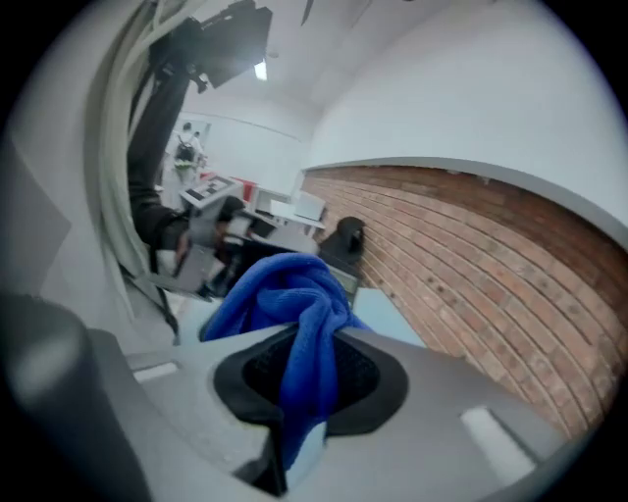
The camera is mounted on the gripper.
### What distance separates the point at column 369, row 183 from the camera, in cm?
105.5 centimetres

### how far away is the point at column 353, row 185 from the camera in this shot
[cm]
126.2 centimetres

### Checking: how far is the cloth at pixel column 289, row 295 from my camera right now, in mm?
101 millimetres

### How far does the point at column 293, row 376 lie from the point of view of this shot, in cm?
7.5 centimetres

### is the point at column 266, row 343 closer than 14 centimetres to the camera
Yes

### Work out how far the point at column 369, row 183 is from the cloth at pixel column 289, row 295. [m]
1.189 metres

